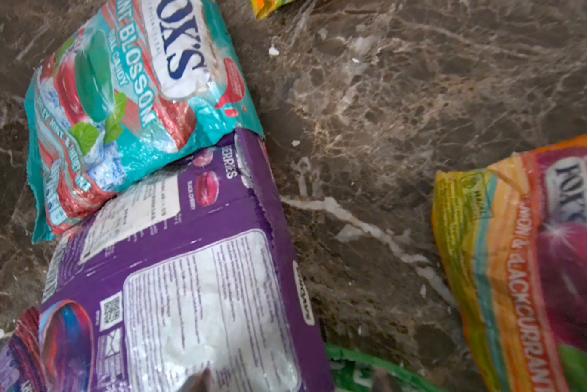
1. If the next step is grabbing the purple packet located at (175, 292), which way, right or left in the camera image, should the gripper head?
left
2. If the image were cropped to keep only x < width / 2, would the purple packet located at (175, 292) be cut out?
no
